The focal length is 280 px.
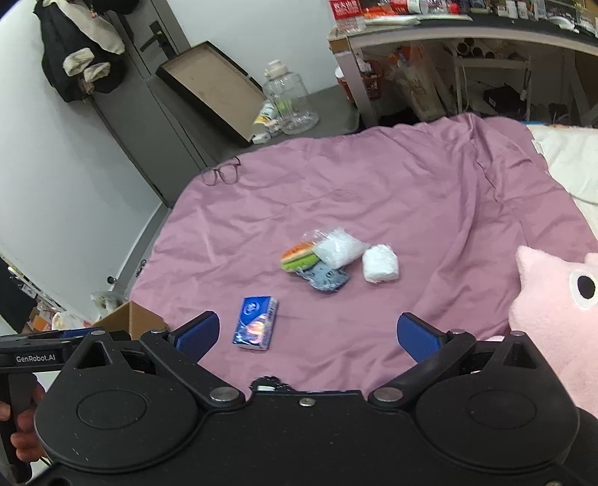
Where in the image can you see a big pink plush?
(553,310)

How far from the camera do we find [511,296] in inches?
10.69

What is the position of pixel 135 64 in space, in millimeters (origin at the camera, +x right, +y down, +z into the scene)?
(-823, -873, 937)

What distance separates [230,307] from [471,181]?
427 millimetres

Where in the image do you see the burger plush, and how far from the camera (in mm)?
(299, 257), 385 mm

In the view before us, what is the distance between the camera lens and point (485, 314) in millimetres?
275

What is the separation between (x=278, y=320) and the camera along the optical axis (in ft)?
1.217

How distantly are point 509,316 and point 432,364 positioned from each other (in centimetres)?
24.8

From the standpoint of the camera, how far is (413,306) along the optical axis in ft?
0.959

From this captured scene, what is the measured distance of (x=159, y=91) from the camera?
0.674 m

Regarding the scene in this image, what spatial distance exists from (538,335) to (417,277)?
0.170 m

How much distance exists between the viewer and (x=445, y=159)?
44.5cm

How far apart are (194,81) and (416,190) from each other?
0.800 meters

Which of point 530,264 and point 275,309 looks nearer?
point 530,264

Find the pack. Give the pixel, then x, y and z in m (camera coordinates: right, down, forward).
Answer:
(256,328), at (-0.066, 0.108, 0.353)

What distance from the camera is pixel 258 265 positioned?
45.9cm

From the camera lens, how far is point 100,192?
1.249 metres

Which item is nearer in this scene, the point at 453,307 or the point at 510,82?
the point at 453,307

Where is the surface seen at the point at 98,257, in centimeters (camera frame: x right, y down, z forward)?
(-115.5, 5.8, 123.7)

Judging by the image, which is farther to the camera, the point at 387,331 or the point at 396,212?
the point at 396,212
